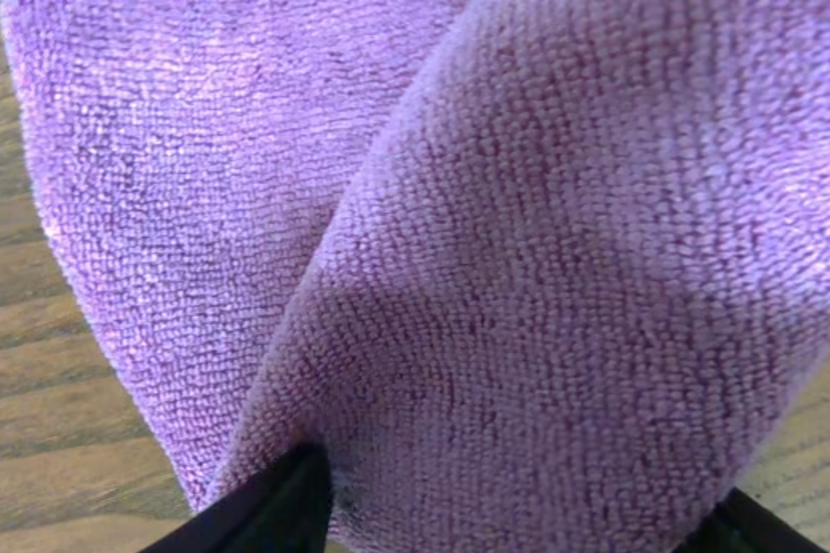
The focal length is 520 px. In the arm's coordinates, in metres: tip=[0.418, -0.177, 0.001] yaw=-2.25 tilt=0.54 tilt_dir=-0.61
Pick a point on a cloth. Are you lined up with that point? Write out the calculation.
Cloth: pixel (578, 274)
Where the gripper would land: (480, 472)
Gap right in the picture ≈ 0.015 m
Gap up in the picture ≈ 0.035 m
Picture right, in the arm's axes = (cos(yaw), sin(yaw)) = (cos(-2.25), sin(-2.25)) = (-0.628, -0.778)
Picture up, in the arm's axes = (-sin(yaw), cos(yaw)) = (0.778, -0.628)
Move = gap right · picture right + gap up · picture up = 0.015 · (-0.628, -0.778) + 0.035 · (0.778, -0.628) = (0.018, -0.034) m
Target = tip + move = (0.418, -0.177) + (0.018, -0.034) = (0.436, -0.211) m
Length of the move = √(0.018² + (-0.034)²) = 0.038 m
Lined up (within 0.02 m)? 0.038 ≥ 0.02, so no
